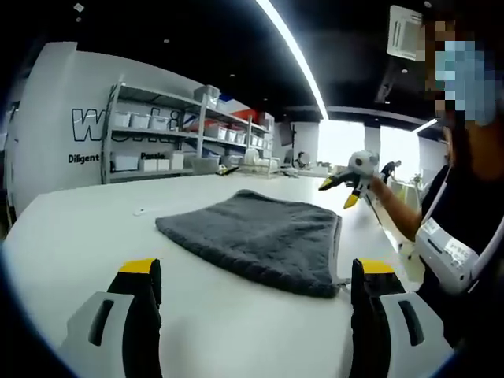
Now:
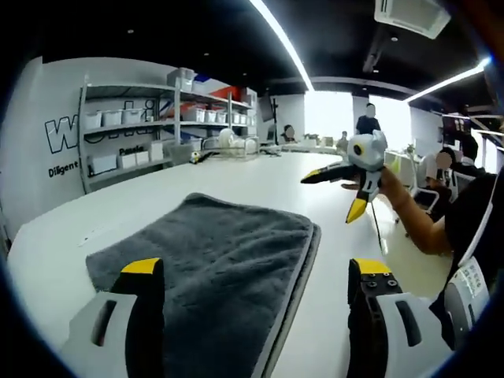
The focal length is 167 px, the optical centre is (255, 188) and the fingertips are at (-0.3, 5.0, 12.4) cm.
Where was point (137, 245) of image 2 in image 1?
[204, 216]
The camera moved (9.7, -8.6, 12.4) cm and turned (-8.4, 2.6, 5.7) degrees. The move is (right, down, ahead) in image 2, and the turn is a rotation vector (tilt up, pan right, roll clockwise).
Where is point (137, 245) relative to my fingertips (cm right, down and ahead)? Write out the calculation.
Match in image 1: (204, 216)
Lens distortion: too large to triangulate
Estimated depth ≈ 24.6 cm
Right of the camera ≈ -22.4 cm
Down from the camera ≈ 10.8 cm
Offset = (right, down, depth) - fingertips = (-22.4, 10.8, 24.6) - (-0.3, 5.0, 12.4) = (-22.1, 5.8, 12.2) cm
Between the fingers? no
